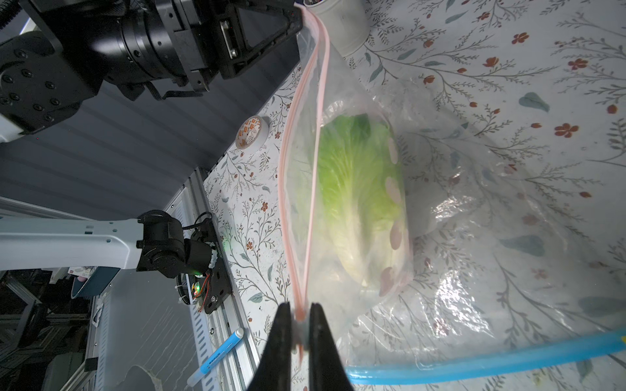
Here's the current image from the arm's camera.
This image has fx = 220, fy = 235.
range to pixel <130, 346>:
53.0 centimetres
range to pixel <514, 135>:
25.8 centimetres
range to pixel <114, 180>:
57.6 centimetres
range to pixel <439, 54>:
35.1 centimetres
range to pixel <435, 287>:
24.9 centimetres
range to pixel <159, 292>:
54.8 centimetres
